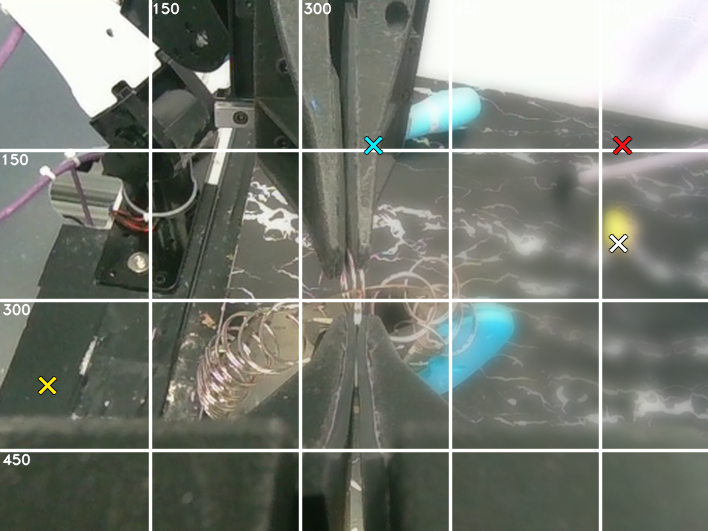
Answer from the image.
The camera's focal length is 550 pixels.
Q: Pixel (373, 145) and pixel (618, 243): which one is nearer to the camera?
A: Pixel (373, 145)
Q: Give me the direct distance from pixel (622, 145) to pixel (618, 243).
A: 16.2 cm
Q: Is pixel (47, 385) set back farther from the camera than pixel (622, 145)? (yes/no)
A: No
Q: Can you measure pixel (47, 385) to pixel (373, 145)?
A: 37.7 cm
